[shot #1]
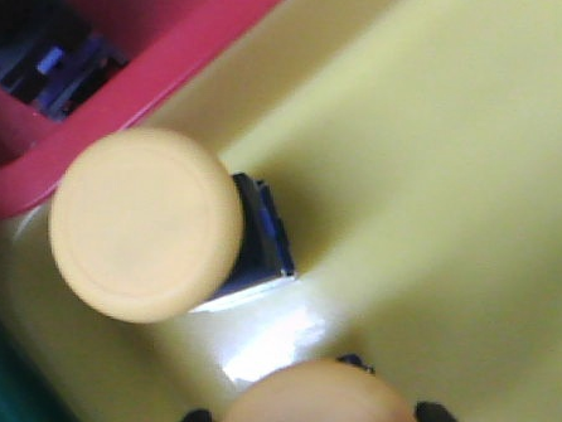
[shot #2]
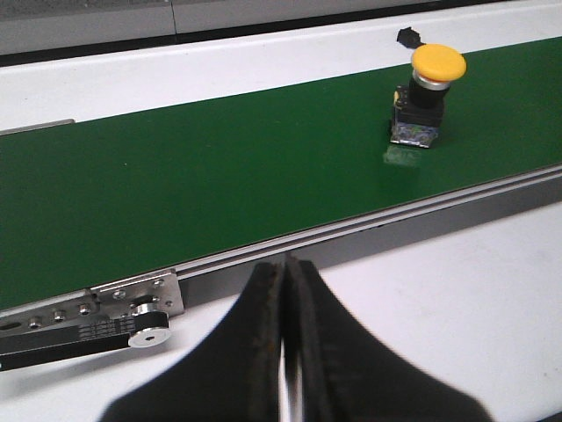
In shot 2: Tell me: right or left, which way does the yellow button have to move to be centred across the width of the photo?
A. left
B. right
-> A
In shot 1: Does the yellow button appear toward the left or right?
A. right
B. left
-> B
